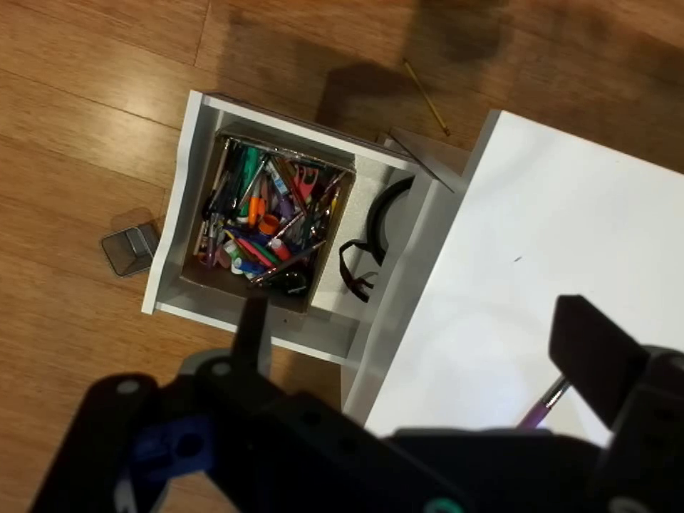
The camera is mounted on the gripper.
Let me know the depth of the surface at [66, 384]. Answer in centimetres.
The surface at [66, 384] has a depth from the camera of 134.6cm.
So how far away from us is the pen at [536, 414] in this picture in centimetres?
The pen at [536, 414] appears at a camera distance of 49.5cm.
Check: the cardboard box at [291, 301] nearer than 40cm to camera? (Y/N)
N.
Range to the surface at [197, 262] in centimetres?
The camera is separated from the surface at [197, 262] by 80.7cm.
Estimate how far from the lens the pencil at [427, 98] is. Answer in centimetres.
The pencil at [427, 98] appears at a camera distance of 112.5cm.
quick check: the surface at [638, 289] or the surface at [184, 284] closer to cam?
Of the two, the surface at [638, 289] and the surface at [184, 284], the one nearest the camera is the surface at [638, 289].
